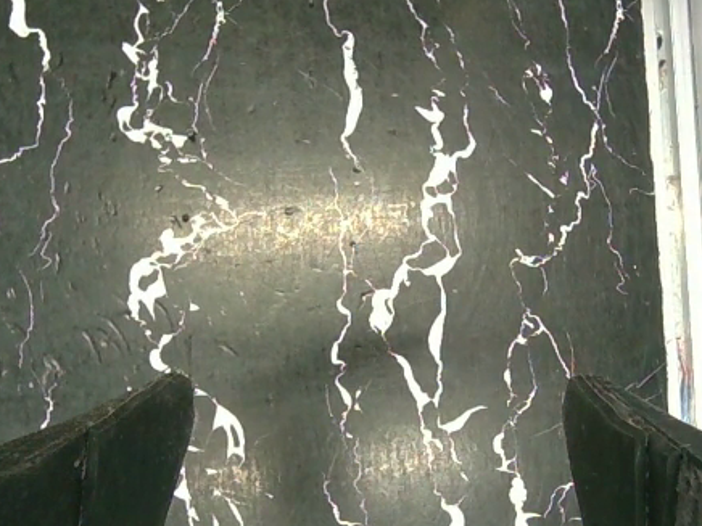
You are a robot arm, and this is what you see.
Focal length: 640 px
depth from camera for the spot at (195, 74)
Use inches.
approximately 11.7 in

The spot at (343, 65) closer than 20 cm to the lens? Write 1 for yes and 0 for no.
0

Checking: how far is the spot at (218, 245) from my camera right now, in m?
approximately 0.294 m

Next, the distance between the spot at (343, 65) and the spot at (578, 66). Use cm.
approximately 11.4 cm

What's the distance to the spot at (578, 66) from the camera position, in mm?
approximately 306 mm

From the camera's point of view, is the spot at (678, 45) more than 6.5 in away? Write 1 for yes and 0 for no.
1

